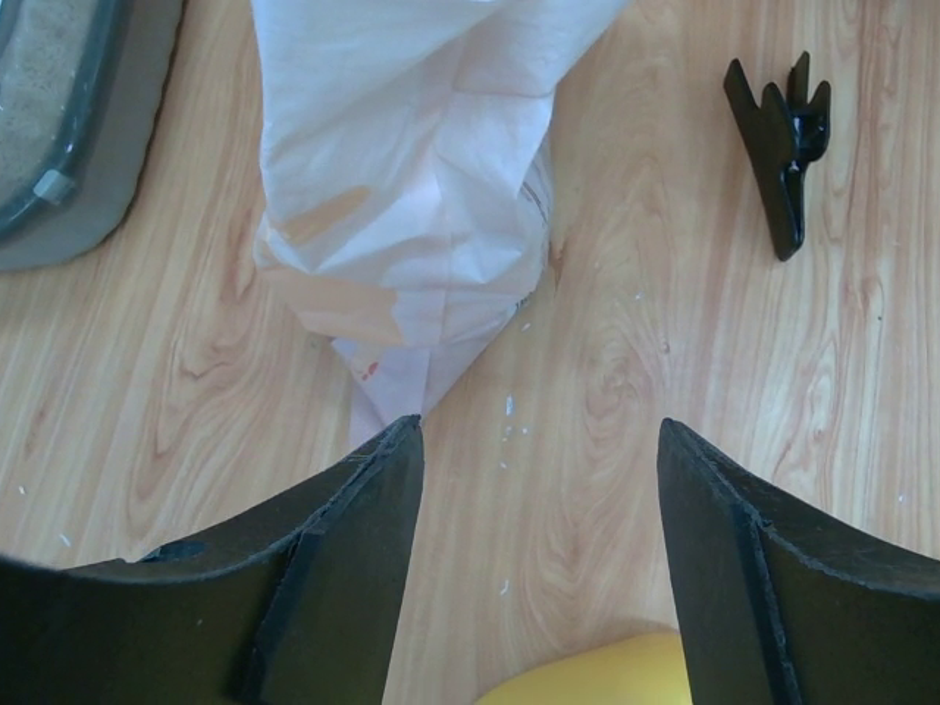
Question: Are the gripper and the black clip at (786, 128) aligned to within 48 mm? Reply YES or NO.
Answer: NO

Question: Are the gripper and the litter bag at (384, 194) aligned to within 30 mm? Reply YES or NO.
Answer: NO

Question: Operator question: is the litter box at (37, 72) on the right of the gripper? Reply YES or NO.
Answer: NO

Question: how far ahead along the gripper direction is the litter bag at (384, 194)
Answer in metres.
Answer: 0.065 m

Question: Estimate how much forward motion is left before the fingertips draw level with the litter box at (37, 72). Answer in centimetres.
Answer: 17.7 cm

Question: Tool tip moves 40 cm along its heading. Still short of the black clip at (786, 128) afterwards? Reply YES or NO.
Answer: NO

